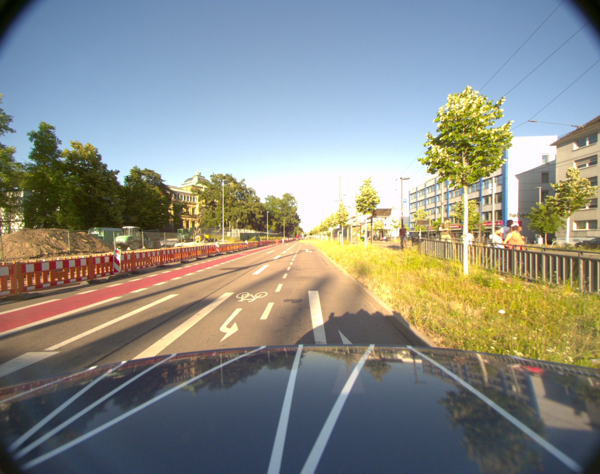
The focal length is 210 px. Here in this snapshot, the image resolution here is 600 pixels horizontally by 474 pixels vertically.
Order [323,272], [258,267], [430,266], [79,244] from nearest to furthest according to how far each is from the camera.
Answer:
[430,266], [323,272], [258,267], [79,244]

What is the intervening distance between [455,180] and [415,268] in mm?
3745

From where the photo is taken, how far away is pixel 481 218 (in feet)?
133

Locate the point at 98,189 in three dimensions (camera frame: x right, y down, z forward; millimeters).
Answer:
(-34705, -8429, 36019)

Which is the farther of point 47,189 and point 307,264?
point 47,189

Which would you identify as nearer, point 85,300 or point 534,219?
point 85,300

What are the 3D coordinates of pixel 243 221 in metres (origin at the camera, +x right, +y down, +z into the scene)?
(-18.74, -5.69, 68.63)

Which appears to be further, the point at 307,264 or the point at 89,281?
the point at 307,264

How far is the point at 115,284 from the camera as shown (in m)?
8.77

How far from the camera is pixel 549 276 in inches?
195

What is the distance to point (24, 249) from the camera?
14115 millimetres

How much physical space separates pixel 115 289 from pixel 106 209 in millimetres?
40871

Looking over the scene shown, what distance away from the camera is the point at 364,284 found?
251 inches

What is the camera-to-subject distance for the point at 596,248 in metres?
14.4

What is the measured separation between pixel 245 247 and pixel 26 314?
25.7m

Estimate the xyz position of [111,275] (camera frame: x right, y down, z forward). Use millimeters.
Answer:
(-8387, 1607, 9327)

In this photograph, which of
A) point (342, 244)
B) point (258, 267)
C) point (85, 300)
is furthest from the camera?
point (342, 244)

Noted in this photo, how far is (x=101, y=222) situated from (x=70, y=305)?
42.6 meters

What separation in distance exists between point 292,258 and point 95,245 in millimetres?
17871

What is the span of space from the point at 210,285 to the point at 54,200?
39.6m

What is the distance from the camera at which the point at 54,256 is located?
14.9 meters

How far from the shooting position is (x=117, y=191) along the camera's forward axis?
39.6m

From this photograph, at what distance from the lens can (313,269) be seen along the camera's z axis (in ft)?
34.2
